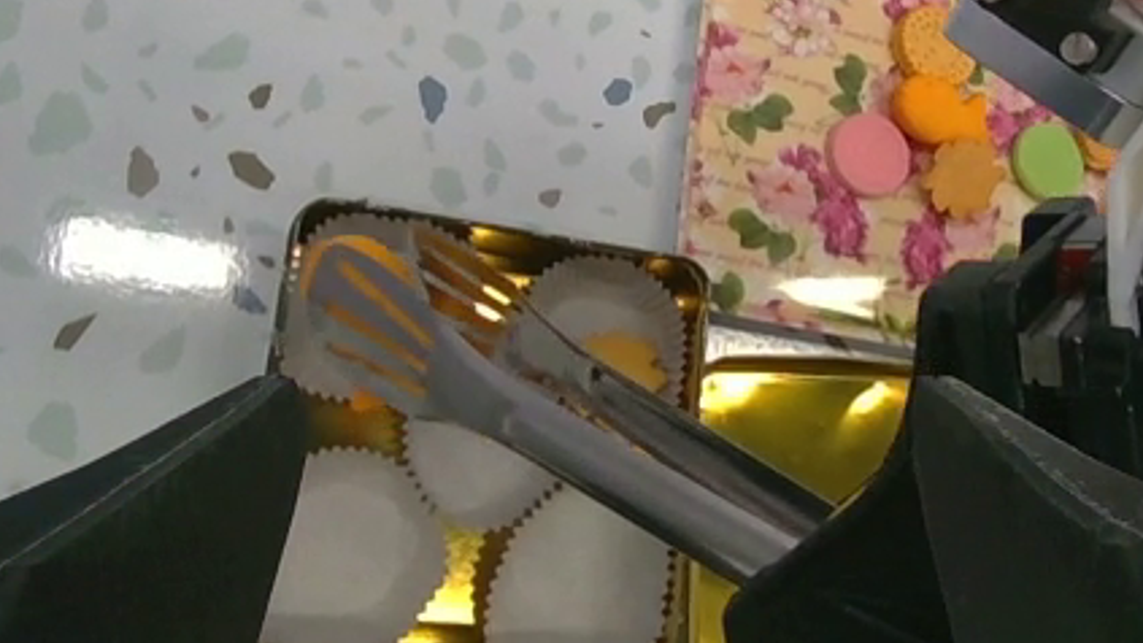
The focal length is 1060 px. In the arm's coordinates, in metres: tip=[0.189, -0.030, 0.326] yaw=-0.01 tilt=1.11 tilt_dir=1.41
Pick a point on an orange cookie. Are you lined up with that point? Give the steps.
Orange cookie: at (936, 117)
Going straight down, the gripper lands at: (408, 453)
Error right in the image ≈ 0.254 m
Error up in the image ≈ 0.172 m
Image right, in the arm's axes = (cos(yaw), sin(yaw)) = (cos(-0.01), sin(-0.01)) = (1.000, -0.010)
Image up, in the arm's axes = (-sin(yaw), cos(yaw)) = (0.010, 1.000)
Move = error right × image right + error up × image up = 0.254 × (1.000, -0.010) + 0.172 × (0.010, 1.000) = (0.256, 0.169) m
Goal = tip + move = (0.189, -0.030) + (0.256, 0.169) = (0.445, 0.139) m
Distance to move = √(0.256² + 0.169²) = 0.307 m
Lined up (within 0.02 m)? 0.307 ≥ 0.02, so no
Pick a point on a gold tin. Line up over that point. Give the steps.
Gold tin: at (817, 417)
Going straight down, the gripper lands at: (408, 453)
Error right in the image ≈ 0.193 m
Error up in the image ≈ 0.021 m
Image right, in the arm's axes = (cos(yaw), sin(yaw)) = (cos(-0.01), sin(-0.01)) = (1.000, -0.010)
Image up, in the arm's axes = (-sin(yaw), cos(yaw)) = (0.010, 1.000)
Move = error right × image right + error up × image up = 0.193 × (1.000, -0.010) + 0.021 × (0.010, 1.000) = (0.193, 0.019) m
Goal = tip + move = (0.189, -0.030) + (0.193, 0.019) = (0.382, -0.011) m
Distance to move = √(0.193² + 0.019²) = 0.194 m
Already lined up (within 0.02 m)? 0.194 ≥ 0.02, so no
